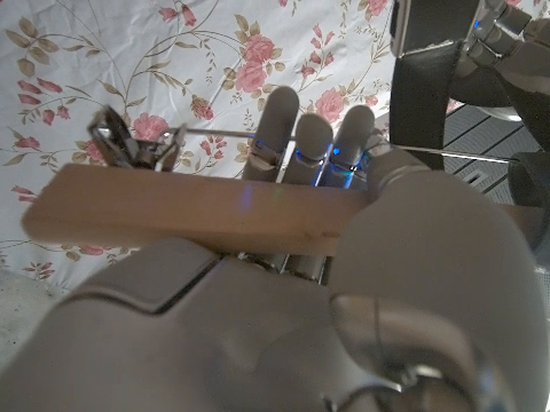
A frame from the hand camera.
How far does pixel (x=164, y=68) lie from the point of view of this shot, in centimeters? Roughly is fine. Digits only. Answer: 45
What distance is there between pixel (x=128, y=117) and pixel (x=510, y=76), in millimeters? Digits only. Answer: 564
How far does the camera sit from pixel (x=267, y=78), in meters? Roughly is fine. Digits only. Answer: 0.51
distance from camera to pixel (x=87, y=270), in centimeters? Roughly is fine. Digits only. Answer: 64
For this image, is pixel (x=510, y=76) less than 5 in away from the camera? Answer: No.
